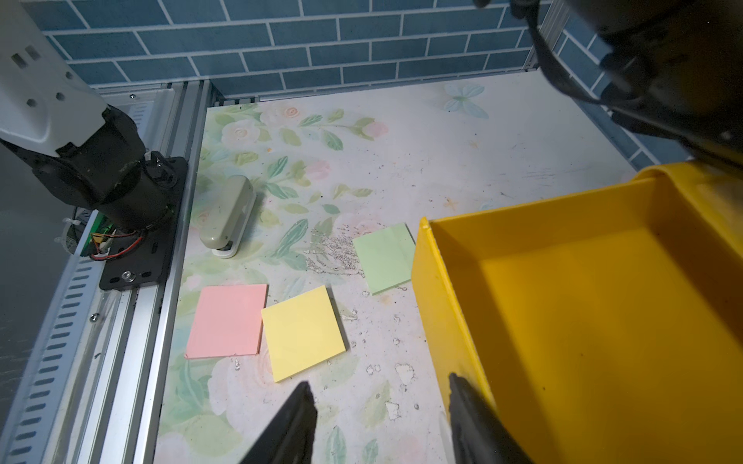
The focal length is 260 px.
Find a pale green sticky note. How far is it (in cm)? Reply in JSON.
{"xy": [385, 248], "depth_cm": 35.4}
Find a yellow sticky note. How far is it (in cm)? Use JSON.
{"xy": [300, 324], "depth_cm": 29.7}
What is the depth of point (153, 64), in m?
0.485
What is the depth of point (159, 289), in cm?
32.3
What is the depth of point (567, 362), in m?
0.144
